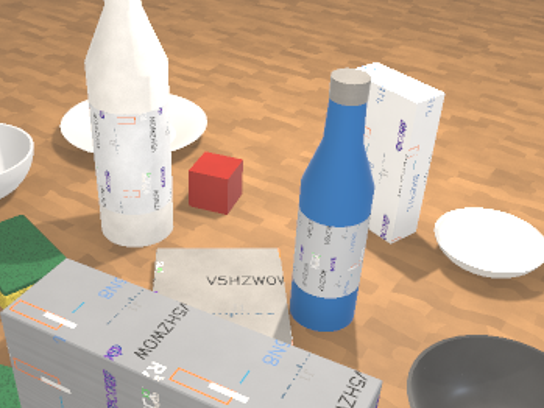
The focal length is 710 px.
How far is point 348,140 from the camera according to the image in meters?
0.545

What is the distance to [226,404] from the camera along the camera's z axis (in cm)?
34.7

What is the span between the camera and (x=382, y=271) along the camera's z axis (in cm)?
71.2

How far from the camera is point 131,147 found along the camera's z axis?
66.0 cm

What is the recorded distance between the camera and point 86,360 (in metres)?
0.377

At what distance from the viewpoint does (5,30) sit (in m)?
1.215

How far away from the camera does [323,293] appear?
0.610 meters

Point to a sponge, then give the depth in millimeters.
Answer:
(10,257), 651 millimeters
